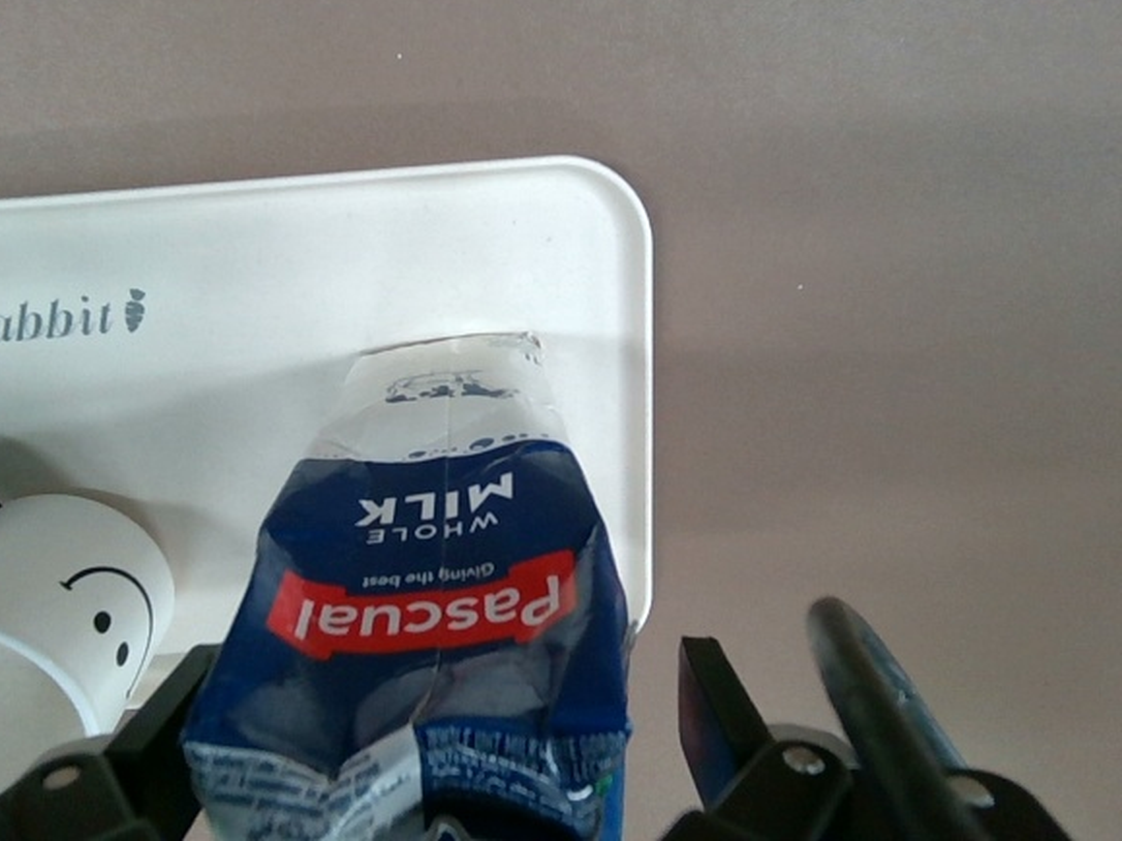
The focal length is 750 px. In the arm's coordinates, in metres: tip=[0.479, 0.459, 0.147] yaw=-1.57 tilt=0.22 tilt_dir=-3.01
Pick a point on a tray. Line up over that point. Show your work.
Tray: pixel (142, 351)
Where the gripper would land: (464, 407)
Error right in the image ~ -0.122 m
Error up in the image ~ 0.028 m
Image right, in the arm's axes = (cos(yaw), sin(yaw)) = (cos(-1.57), sin(-1.57)) = (0.001, -1.000)
Image up, in the arm's axes = (-sin(yaw), cos(yaw)) = (1.000, 0.001)
Move = error right * image right + error up * image up = -0.122 * (0.001, -1.000) + 0.028 * (1.000, 0.001) = (0.028, 0.122) m
New position = tip + move = (0.479, 0.459) + (0.028, 0.122) = (0.507, 0.581) m
Distance to move = sqrt(0.028**2 + 0.122**2) = 0.125 m
Already lined up (within 0.02 m)? 0.125 >= 0.02, so no
